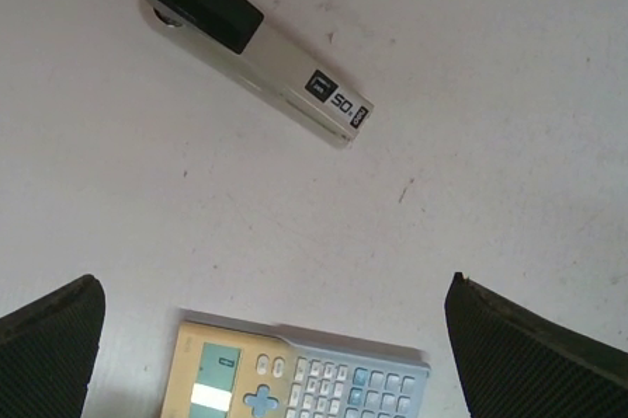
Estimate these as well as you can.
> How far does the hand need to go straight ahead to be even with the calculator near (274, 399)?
51 millimeters.
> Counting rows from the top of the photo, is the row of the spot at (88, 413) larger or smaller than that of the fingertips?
Larger.
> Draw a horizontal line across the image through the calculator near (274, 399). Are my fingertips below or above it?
Above.
